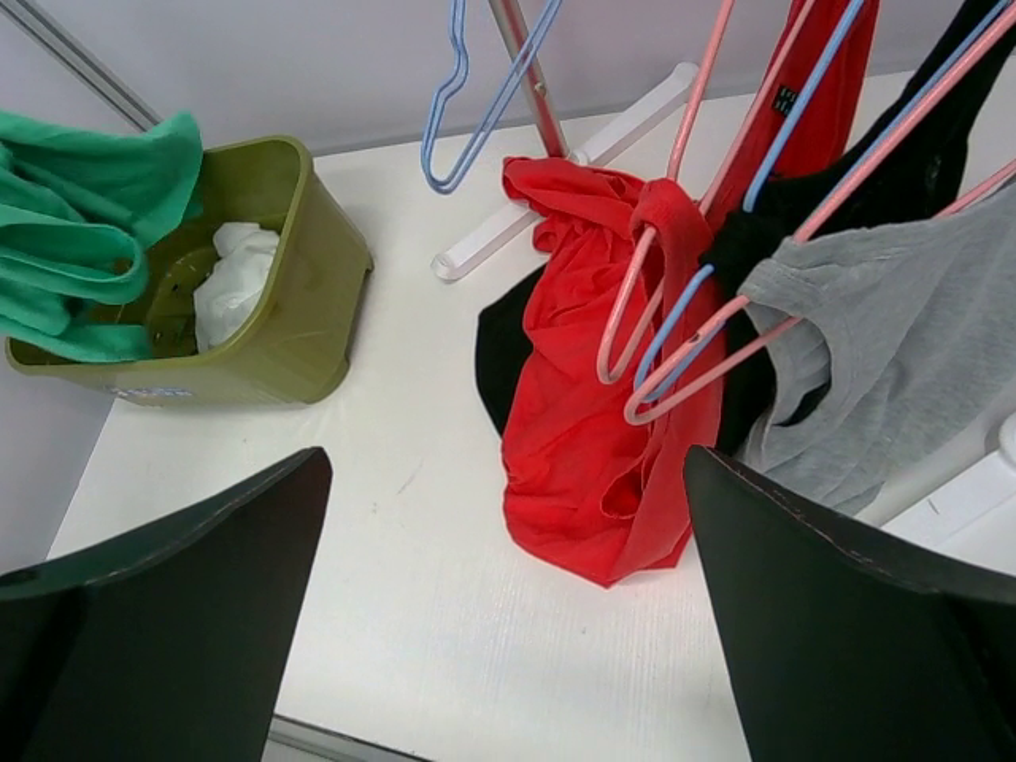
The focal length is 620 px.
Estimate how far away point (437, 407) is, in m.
0.659
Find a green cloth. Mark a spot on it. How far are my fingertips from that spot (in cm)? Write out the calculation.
Where the fingertips would meet: at (504, 462), depth ≈ 14.9 cm
Green cloth: at (89, 199), depth ≈ 60.1 cm
Ahead = object depth − fingertip depth = 60.1 − 14.9 = 45.2 cm
Right of the fingertips ≈ -41.1 cm
Down from the fingertips ≈ -20.4 cm
Straight-line distance = √(ahead² + right² + down²) = √(45.2² + (-41.1)² + (-20.4)²) = 64.4 cm
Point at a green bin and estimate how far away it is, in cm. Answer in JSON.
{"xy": [288, 353], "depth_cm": 62.4}
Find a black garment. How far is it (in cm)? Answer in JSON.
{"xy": [937, 165], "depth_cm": 41.0}
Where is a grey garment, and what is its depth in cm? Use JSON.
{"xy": [905, 305], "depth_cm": 29.1}
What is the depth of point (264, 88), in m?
0.848
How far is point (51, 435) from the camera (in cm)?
83.8
